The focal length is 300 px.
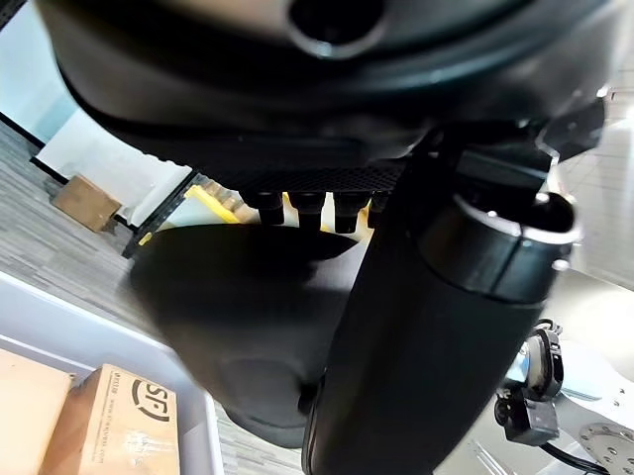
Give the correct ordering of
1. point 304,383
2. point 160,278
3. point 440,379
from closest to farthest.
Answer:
1. point 440,379
2. point 160,278
3. point 304,383

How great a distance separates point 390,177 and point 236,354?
0.111 m

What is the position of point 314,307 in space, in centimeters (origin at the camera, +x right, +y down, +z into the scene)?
(-0.8, 2.4, 13.2)

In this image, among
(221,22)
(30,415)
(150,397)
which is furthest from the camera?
(150,397)

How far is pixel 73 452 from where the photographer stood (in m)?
0.360

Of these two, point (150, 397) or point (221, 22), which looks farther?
point (150, 397)

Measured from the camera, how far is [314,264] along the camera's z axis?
13.0cm

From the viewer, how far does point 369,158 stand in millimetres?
60

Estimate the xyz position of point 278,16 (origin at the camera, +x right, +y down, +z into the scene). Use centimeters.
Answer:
(-0.7, -3.0, 3.8)

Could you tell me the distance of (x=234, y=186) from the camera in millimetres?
90

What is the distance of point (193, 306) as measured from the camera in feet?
0.422

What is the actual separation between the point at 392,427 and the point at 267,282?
0.243 ft

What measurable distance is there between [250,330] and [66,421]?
1.554 ft

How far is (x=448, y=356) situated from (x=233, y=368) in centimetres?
11.9

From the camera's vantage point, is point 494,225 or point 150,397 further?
point 150,397

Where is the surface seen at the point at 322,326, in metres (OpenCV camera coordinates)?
(-0.004, 0.033, 0.135)

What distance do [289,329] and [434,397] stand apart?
0.079 meters

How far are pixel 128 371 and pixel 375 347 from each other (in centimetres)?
57.5

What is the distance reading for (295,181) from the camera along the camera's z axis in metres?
0.086

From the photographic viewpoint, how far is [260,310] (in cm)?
13.0

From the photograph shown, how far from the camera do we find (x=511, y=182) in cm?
5.6

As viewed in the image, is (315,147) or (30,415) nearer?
(315,147)

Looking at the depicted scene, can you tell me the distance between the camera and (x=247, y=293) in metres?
0.127
